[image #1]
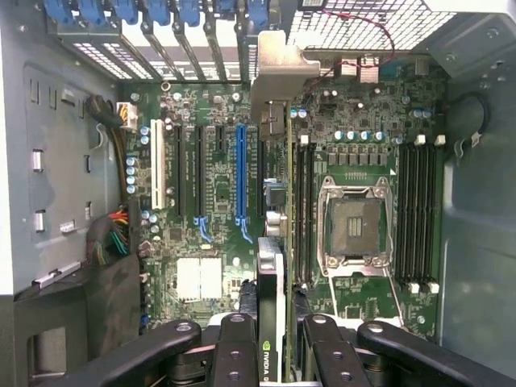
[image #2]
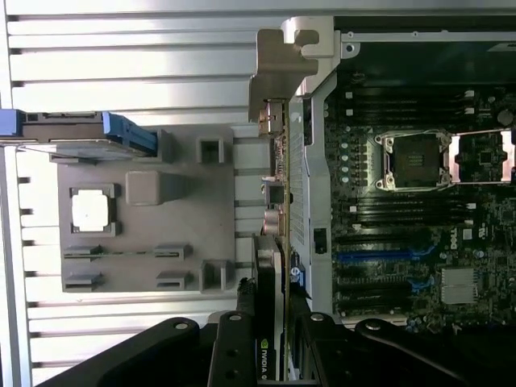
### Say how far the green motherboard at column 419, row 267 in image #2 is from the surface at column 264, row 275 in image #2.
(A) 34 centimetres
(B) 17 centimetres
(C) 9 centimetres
A

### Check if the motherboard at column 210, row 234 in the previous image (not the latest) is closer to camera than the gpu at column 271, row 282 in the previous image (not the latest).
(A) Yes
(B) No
B

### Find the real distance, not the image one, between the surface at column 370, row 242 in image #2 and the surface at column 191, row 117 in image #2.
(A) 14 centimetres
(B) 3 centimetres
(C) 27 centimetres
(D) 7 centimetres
C

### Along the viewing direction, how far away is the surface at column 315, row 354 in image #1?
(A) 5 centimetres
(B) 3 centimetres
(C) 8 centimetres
C

